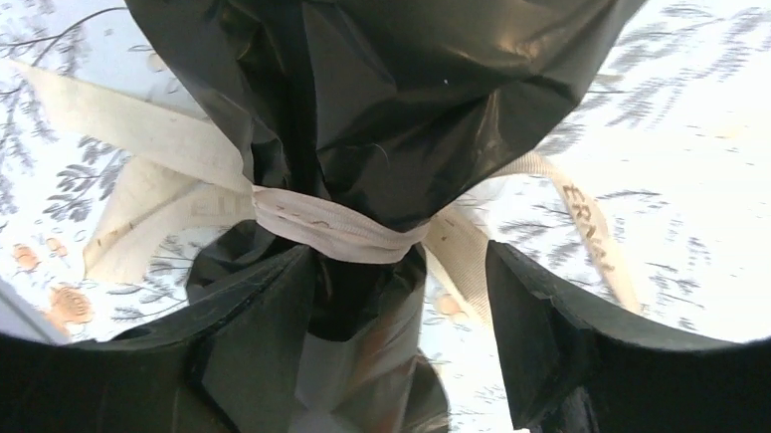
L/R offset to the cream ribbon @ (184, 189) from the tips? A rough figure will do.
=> left: 11 centimetres
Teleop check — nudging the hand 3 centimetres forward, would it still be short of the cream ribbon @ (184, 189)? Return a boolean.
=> true
